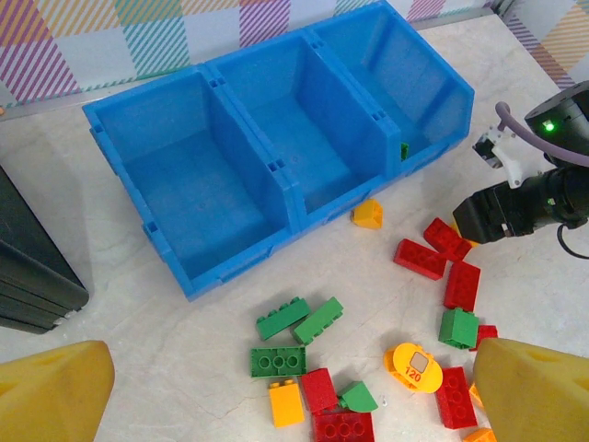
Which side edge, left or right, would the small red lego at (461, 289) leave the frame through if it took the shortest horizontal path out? right
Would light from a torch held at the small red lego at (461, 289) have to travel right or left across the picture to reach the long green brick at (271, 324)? left
